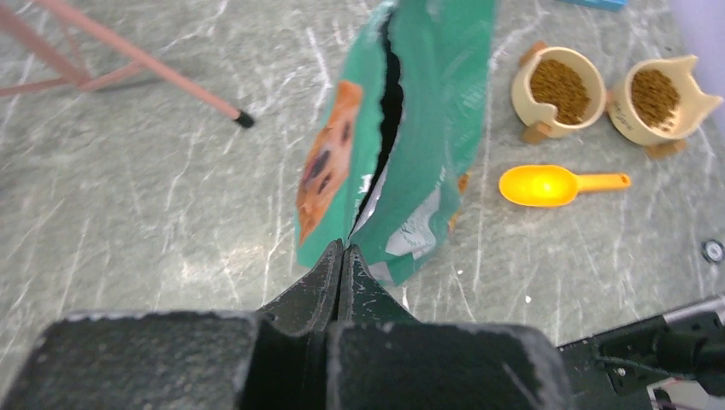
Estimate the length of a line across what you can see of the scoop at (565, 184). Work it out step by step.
Real span: about 5.2 cm
Opposite edges: (565, 168), (565, 204)
Span in the image = 204 - 168 = 36 px
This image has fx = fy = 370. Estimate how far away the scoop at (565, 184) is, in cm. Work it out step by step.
Depth = focal length * real span / span in the image = 370 * 5.2 / 36 = 53.4 cm
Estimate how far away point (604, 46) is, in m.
0.617
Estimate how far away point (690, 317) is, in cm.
54.4
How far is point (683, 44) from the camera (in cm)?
64.3
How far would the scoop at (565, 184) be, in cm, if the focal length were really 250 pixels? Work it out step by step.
Depth = focal length * real span / span in the image = 250 * 5.2 / 36 = 36.1 cm
